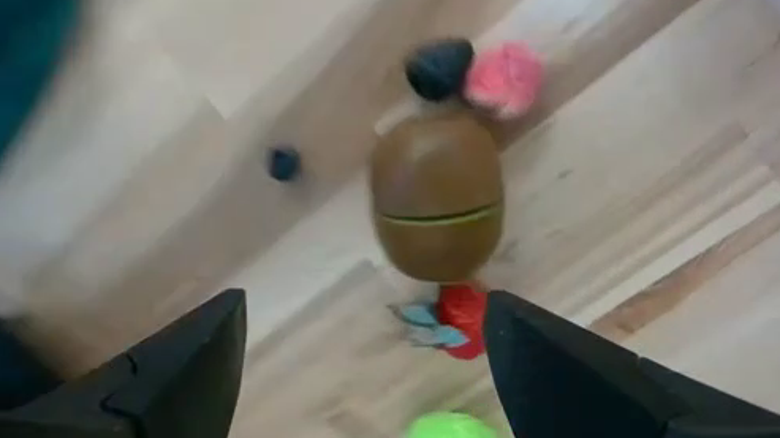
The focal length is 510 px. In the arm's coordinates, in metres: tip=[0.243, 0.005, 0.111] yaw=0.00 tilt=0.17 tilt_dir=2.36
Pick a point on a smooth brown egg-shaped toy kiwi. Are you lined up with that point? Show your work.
Smooth brown egg-shaped toy kiwi: at (437, 169)
Going straight down, the gripper lands at: (386, 224)
Gap right in the picture ≈ 0.018 m
Gap up in the picture ≈ 0.022 m
Picture right, in the arm's axes = (cos(yaw), sin(yaw)) = (cos(0.00), sin(0.00)) = (1.000, 0.000)
Picture up, in the arm's axes = (-sin(yaw), cos(yaw)) = (0.000, 1.000)
Move = gap right × picture right + gap up × picture up = 0.018 × (1.000, 0.000) + 0.022 × (0.000, 1.000) = (0.018, 0.022) m
New position = tip + move = (0.243, 0.005) + (0.018, 0.022) = (0.261, 0.027) m
Distance to move = √(0.018² + 0.022²) = 0.028 m
Lined up (within 0.02 m)? 0.028 ≥ 0.02, so no
